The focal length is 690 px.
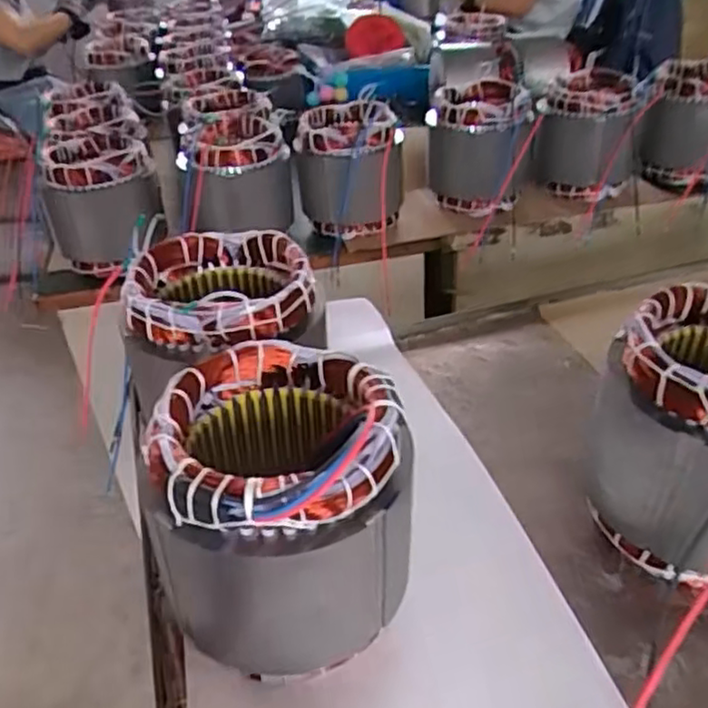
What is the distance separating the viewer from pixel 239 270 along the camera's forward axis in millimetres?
600

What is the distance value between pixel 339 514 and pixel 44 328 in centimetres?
233.1

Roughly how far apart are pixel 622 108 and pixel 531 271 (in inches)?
11.49

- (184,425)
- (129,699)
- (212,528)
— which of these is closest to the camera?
(212,528)

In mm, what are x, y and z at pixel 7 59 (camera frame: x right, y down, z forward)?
(-1219, -1037, 2436)

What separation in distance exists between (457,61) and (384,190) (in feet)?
1.918

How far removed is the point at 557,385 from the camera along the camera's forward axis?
2.192ft

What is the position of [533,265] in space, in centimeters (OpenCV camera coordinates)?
(30.1, -14.9, 116.2)

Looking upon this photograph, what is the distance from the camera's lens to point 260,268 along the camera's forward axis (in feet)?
1.946

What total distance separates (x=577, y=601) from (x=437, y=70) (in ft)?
4.274

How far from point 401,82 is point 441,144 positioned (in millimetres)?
638

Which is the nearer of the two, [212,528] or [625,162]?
[212,528]

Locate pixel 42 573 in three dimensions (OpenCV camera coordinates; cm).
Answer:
(-68.1, 47.9, 151.2)

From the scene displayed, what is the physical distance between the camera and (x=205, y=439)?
0.429m

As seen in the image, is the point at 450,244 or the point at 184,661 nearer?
the point at 184,661

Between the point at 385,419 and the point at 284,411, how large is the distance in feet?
0.332

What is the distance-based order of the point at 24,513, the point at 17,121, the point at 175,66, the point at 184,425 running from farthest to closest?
the point at 17,121 > the point at 24,513 > the point at 175,66 > the point at 184,425

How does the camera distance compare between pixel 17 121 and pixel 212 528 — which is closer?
pixel 212 528

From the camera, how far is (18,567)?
1535 millimetres

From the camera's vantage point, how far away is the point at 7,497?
1.783 metres

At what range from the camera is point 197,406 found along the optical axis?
1.396ft

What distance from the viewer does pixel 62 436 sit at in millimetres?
1933

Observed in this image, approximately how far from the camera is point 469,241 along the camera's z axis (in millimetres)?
1101
